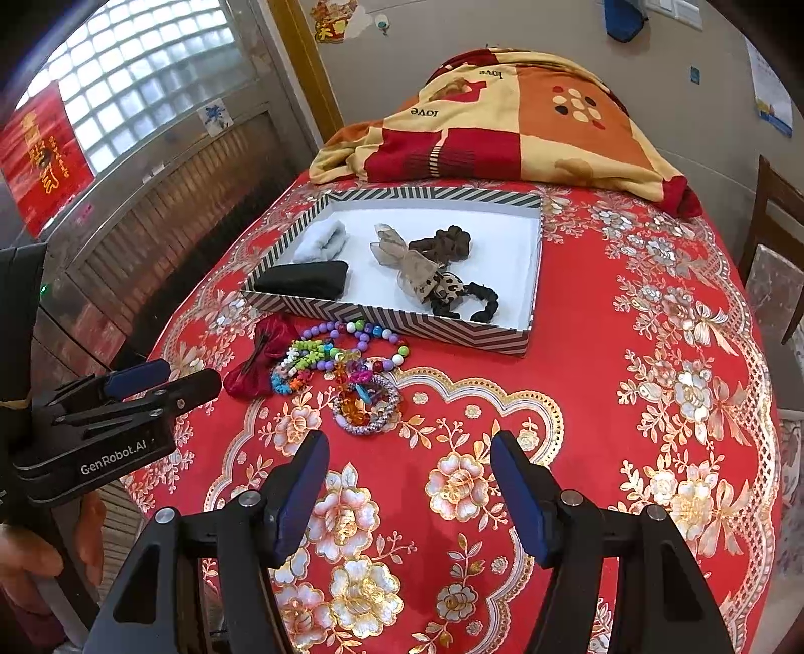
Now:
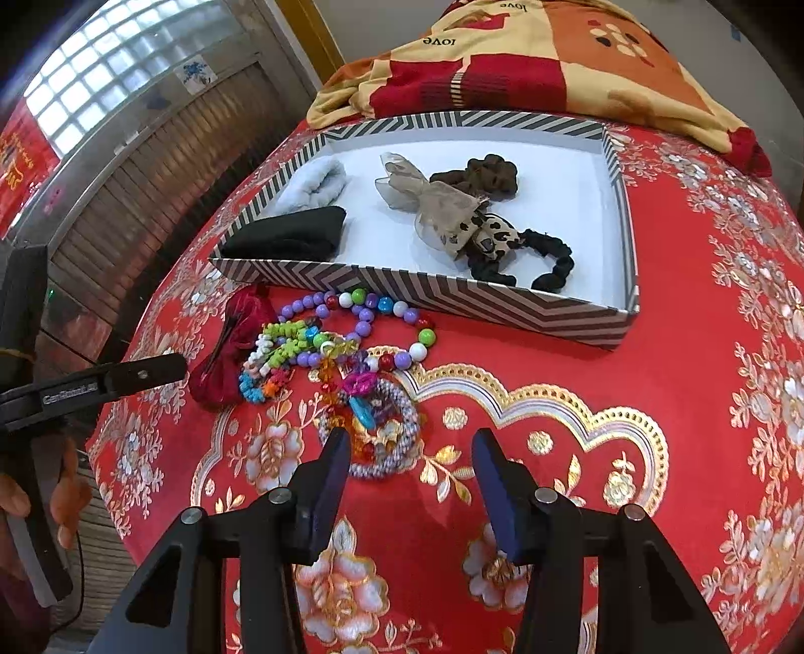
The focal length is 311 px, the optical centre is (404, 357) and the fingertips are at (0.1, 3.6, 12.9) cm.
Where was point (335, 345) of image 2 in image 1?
[345, 354]
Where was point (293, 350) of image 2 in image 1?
[315, 358]
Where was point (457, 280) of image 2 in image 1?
[422, 315]
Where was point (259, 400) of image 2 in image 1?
[287, 392]
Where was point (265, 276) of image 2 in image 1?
[289, 308]
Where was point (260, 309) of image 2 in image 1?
[286, 331]
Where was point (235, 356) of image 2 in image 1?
[266, 363]
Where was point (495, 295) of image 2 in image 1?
[445, 324]
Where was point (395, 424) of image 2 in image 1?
[383, 402]
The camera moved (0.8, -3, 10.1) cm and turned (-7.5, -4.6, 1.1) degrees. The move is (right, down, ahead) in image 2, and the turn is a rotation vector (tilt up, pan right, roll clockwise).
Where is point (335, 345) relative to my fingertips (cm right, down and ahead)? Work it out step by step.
In image 1: (345, 354)
Lens distortion: small
Corrected for the turn = (345, 354) rotated by (7.5, 4.6, -1.1) degrees = (370, 314)
Shift in x = 370 - 335 = 35 px
Pixels from centre = 370 - 404 = -34 px
Depth = (focal length * move right - pixels from centre * move ahead) / shift = (311 * 0.8 - (-34) * 10.1) / 35 = (248.8 - (-343.4)) / 35 = 592.2 / 35 = 16.9 cm
Right of the camera = (x - centre x) * depth / focal length = (335 - 404) * 16.9 / 311 = -3.7 cm
Down from the camera = (y - centre y) * depth / focal length = (345 - 357) * 16.9 / 311 = -0.7 cm
Offset = (right, down, depth) - fingertips = (-3.7, -0.7, 16.9) - (0.1, 3.6, 12.9) = (-3.8, -4.3, 4.0) cm
Would the fingertips close on that exact spot? no
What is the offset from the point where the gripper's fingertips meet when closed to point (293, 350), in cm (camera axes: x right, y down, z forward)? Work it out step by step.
In image 1: (315, 358)
Lens distortion: small
Corrected for the turn = (315, 358) rotated by (7.5, 4.6, -1.1) degrees = (341, 319)
Shift in x = 341 - 293 = 48 px
Pixels from centre = 341 - 404 = -63 px
Depth = (focal length * move right - pixels from centre * move ahead) / shift = (311 * 0.8 - (-63) * 10.1) / 48 = (248.8 - (-636.3)) / 48 = 885.1 / 48 = 18.4 cm
Right of the camera: about -6.9 cm
Down from the camera: about -0.4 cm
Offset = (right, down, depth) - fingertips = (-6.9, -0.4, 18.4) - (0.1, 3.6, 12.9) = (-7.0, -4.0, 5.5) cm
Would the fingertips close on that exact spot? no
